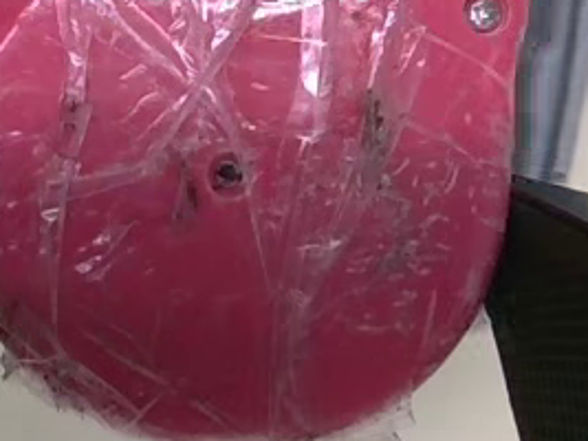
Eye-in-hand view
From where this photo was taken, how far away is the pink tape measure at x=230, y=212?
A) 14.6 centimetres
B) 4.7 centimetres
C) 25.8 centimetres
D) 8.3 centimetres
-> D)
What's the range from the camera to the surface at x=84, y=42?
A) 13.7 centimetres
B) 8.0 centimetres
-> B)
Find the real distance, not the image one, between the pink tape measure at x=230, y=212 and the surface at x=373, y=27.
A) 2.3 centimetres
B) 14.8 centimetres
C) 4.3 centimetres
D) 7.9 centimetres
-> A)
Is the surface at x=534, y=89 in excess of 8.5 centimetres from the lens?
A) No
B) Yes
-> B)
